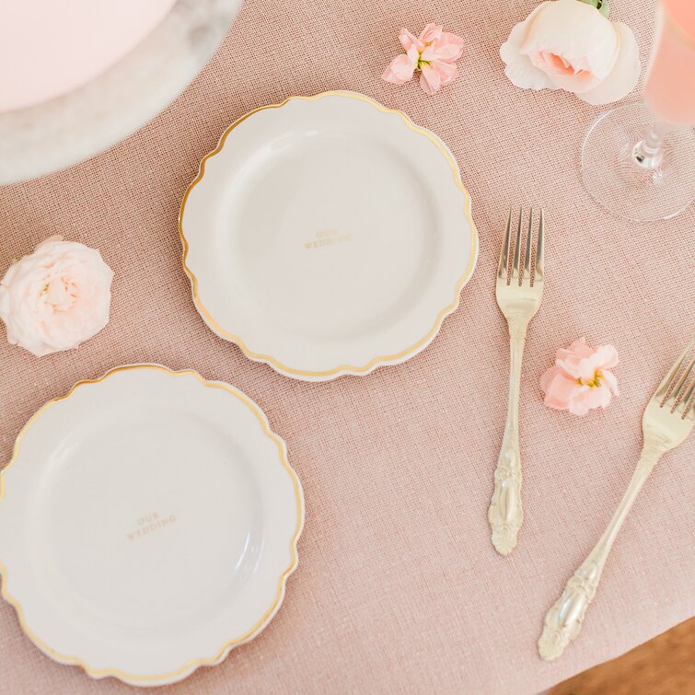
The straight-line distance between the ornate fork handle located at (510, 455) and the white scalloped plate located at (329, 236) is 0.154 meters.
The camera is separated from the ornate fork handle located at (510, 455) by 0.613 meters.
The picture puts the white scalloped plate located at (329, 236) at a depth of 0.642 meters.
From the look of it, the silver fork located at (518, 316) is 0.633 meters from the camera.
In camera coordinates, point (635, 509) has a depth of 0.614 meters.
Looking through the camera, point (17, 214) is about 0.656 meters away.
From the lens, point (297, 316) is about 0.632 meters away.
